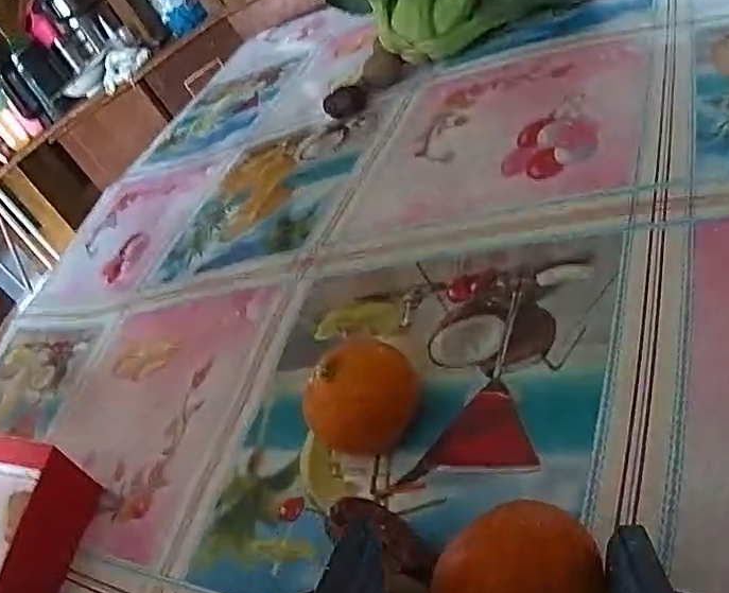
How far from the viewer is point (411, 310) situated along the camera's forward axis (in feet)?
0.694

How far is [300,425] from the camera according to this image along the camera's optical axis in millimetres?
203

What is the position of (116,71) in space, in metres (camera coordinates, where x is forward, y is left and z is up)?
(1.391, 0.594, 0.526)

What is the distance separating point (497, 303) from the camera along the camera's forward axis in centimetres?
19.2

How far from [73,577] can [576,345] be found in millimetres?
200

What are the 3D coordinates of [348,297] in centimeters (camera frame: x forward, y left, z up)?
(23.5, 0.6, 0.0)

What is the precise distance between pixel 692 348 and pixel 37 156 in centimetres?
216.9

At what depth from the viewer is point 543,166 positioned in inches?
9.08

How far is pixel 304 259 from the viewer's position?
272 mm

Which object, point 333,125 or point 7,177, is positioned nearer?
point 333,125

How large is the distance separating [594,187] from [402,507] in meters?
0.122

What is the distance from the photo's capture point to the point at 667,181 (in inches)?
7.44

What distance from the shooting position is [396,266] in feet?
0.765

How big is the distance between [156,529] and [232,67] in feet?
1.616

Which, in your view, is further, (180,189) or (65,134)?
(65,134)

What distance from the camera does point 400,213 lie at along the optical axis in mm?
259

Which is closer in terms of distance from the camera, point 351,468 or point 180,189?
point 351,468

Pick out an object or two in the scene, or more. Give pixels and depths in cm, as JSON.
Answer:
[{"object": "red tray", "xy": [72, 503], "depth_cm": 23.0}, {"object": "dark reddish date-like fruit", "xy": [400, 543], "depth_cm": 13.8}]
